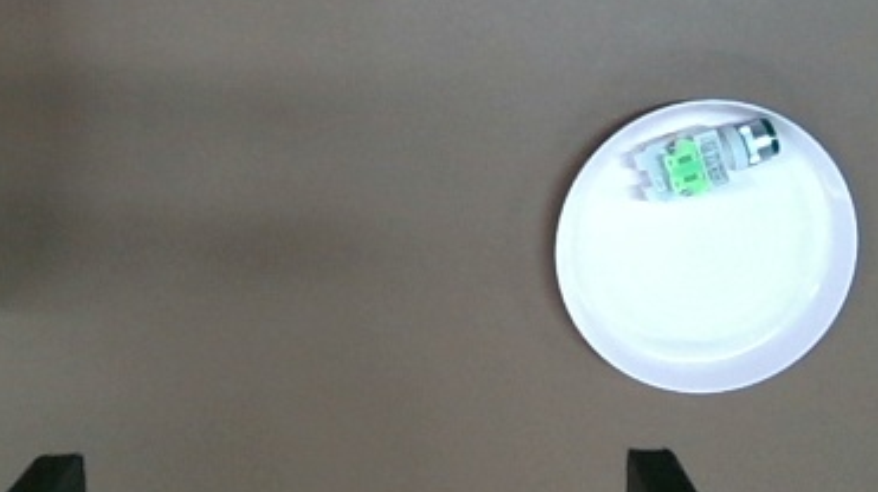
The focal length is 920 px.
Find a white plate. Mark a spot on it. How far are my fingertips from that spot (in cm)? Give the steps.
Where the fingertips would meet: at (357, 469), depth ≈ 16.4 cm
White plate: at (708, 292), depth ≈ 57.8 cm
Forward = object depth - fingertip depth = 57.8 - 16.4 = 41.4 cm
Right of the fingertips ≈ 19.5 cm
Down from the fingertips ≈ 3.9 cm
Total distance = √(forward² + right² + down²) = √(41.4² + 19.5² + 3.9²) = 45.9 cm
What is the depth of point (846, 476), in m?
0.594
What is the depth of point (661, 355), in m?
0.581
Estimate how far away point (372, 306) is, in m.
0.586
